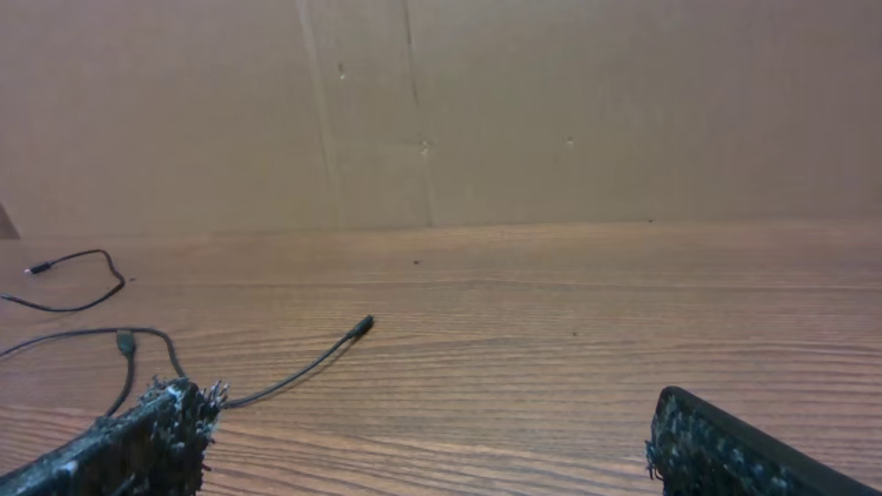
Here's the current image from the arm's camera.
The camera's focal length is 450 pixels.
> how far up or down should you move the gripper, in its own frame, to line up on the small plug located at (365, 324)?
Down by 18.3 cm.
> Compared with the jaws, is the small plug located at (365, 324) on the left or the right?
Left.
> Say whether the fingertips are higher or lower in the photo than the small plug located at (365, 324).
Lower.
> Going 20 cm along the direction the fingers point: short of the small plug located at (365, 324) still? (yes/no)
Yes.
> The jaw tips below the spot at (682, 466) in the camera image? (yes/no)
No.
